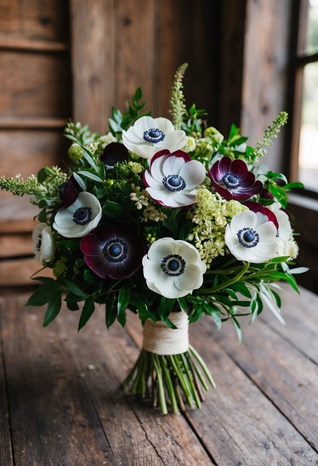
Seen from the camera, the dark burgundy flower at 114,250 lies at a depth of 74.3 centimeters.
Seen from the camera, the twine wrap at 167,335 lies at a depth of 84.6 centimeters.
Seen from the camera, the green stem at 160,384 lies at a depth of 85.8 centimeters.
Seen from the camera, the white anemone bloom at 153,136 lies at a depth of 77.6 centimeters.
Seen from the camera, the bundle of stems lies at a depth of 85.7 centimeters.
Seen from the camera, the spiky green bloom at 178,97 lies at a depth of 82.5 centimeters.
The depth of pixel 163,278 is 74.1 centimeters.
